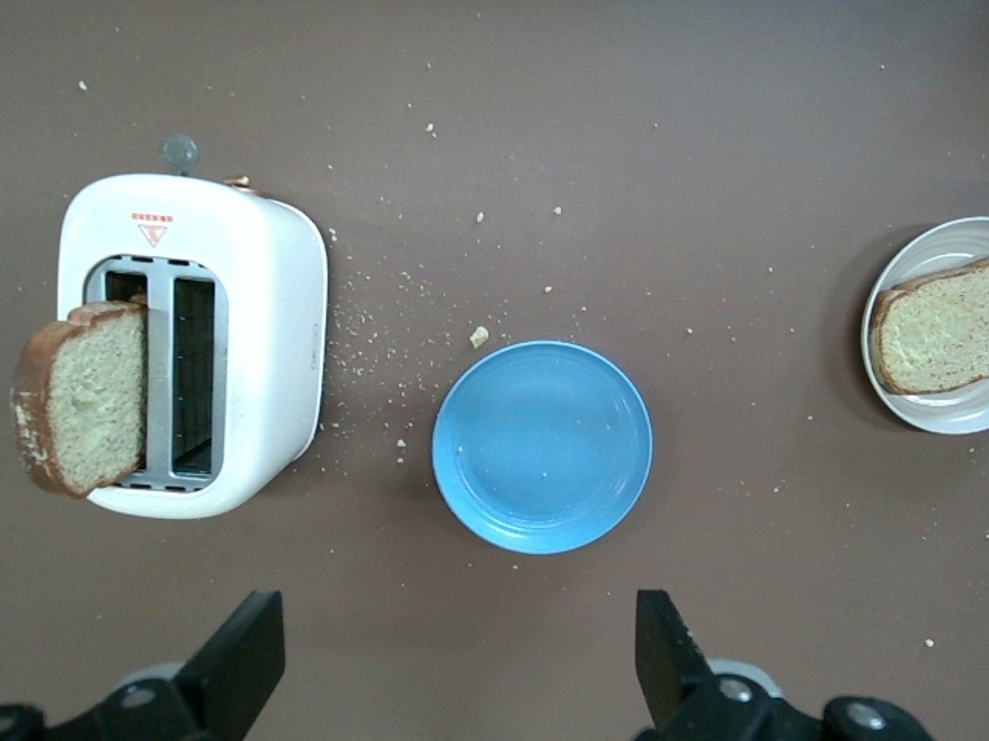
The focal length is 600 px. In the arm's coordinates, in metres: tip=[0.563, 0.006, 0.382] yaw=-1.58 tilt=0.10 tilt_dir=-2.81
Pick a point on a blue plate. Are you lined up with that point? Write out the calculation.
Blue plate: pixel (544, 433)
Going straight down, the gripper lands at: (473, 372)
Offset right in the picture ≈ 0.064 m
Offset up in the picture ≈ -0.060 m
Picture right, in the arm's axes = (cos(yaw), sin(yaw)) = (cos(-1.58), sin(-1.58)) = (-0.009, -1.000)
Picture up, in the arm's axes = (-sin(yaw), cos(yaw)) = (1.000, -0.009)
Move = offset right × picture right + offset up × picture up = 0.064 × (-0.009, -1.000) + (-0.060) × (1.000, -0.009) = (-0.061, -0.063) m
New position = tip + move = (0.563, 0.006) + (-0.061, -0.063) = (0.502, -0.057) m
Distance to move = √((-0.061)² + (-0.063)²) = 0.088 m
Lined up (within 0.02 m)? 0.088 ≥ 0.02, so no
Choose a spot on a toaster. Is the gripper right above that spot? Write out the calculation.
Toaster: pixel (224, 261)
Going straight down, the gripper lands at: (473, 372)
Offset right in the picture ≈ -0.148 m
Offset up in the picture ≈ 0.099 m
Picture right, in the arm's axes = (cos(yaw), sin(yaw)) = (cos(-1.58), sin(-1.58)) = (-0.009, -1.000)
Picture up, in the arm's axes = (-sin(yaw), cos(yaw)) = (1.000, -0.009)
Move = offset right × picture right + offset up × picture up = -0.148 × (-0.009, -1.000) + 0.099 × (1.000, -0.009) = (0.100, 0.147) m
New position = tip + move = (0.563, 0.006) + (0.100, 0.147) = (0.663, 0.153) m
Distance to move = √(0.100² + 0.147²) = 0.178 m
Lined up (within 0.02 m)? 0.178 ≥ 0.02, so no
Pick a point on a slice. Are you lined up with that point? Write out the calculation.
Slice: pixel (81, 382)
Going straight down, the gripper lands at: (473, 372)
Offset right in the picture ≈ -0.213 m
Offset up in the picture ≈ 0.035 m
Picture right, in the arm's axes = (cos(yaw), sin(yaw)) = (cos(-1.58), sin(-1.58)) = (-0.009, -1.000)
Picture up, in the arm's axes = (-sin(yaw), cos(yaw)) = (1.000, -0.009)
Move = offset right × picture right + offset up × picture up = -0.213 × (-0.009, -1.000) + 0.035 × (1.000, -0.009) = (0.037, 0.213) m
New position = tip + move = (0.563, 0.006) + (0.037, 0.213) = (0.600, 0.219) m
Distance to move = √(0.037² + 0.213²) = 0.216 m
Lined up (within 0.02 m)? 0.216 ≥ 0.02, so no
